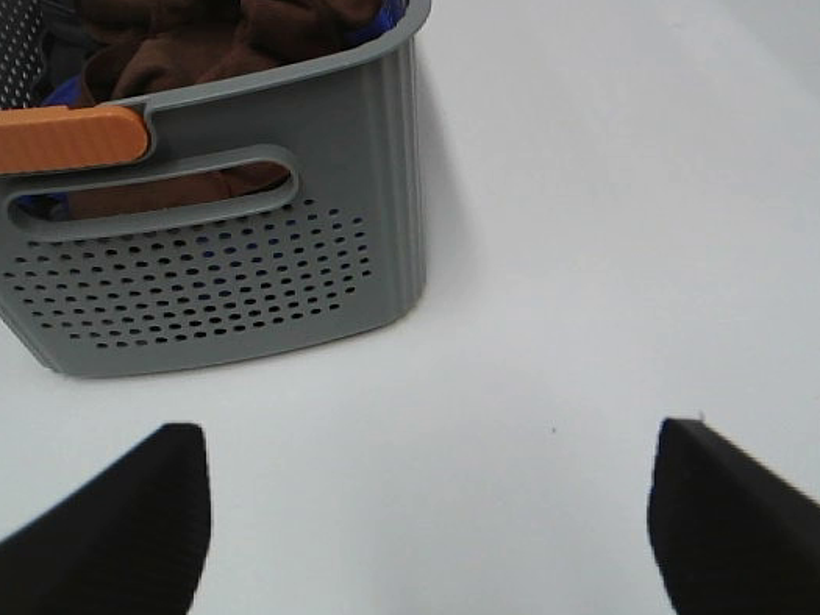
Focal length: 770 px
Aligning with the towel at 230,19. Lateral correction? Vertical correction? Roughly is fine. Spell it out.
=> Left four inches, then up two inches
Estimate the left/right move needed to align the gripper with the orange handle at 33,139. Roughly is fine. Spell it out.
=> Left six inches
State whether the grey perforated basket at 213,275 appears left or right of the gripper.
=> Left
